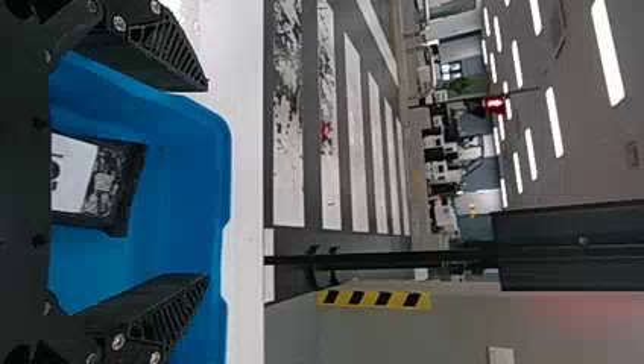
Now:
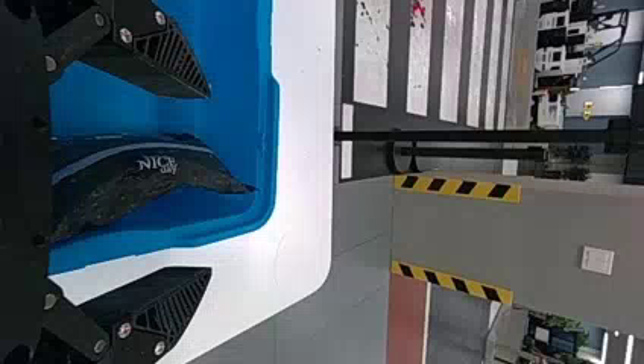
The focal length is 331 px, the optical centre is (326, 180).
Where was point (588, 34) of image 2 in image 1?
[459, 151]
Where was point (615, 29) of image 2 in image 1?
[477, 148]
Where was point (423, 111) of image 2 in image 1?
[337, 225]
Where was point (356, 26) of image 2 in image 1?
[273, 159]
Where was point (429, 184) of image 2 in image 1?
[349, 297]
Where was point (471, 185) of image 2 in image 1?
[387, 296]
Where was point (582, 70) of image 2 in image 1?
[461, 179]
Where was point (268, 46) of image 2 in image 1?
[216, 277]
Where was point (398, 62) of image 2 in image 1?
[312, 185]
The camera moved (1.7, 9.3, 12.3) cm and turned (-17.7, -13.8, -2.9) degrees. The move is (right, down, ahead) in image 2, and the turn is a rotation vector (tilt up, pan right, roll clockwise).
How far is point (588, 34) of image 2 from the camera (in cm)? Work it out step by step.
In image 1: (459, 151)
Lens distortion: small
Corrected for the turn = (459, 151) rotated by (17.7, 13.8, 2.9) degrees = (586, 39)
Parallax in y = 39 - 34 = 5 px, too small to triangulate
Depth by eye ≈ 590.5 cm
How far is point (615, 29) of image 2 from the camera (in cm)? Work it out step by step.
In image 1: (477, 148)
Lens distortion: small
Corrected for the turn = (477, 148) rotated by (17.7, 13.8, 2.9) degrees = (613, 35)
Parallax in y = 35 - 29 = 6 px, too small to triangulate
Depth by eye ≈ 567.8 cm
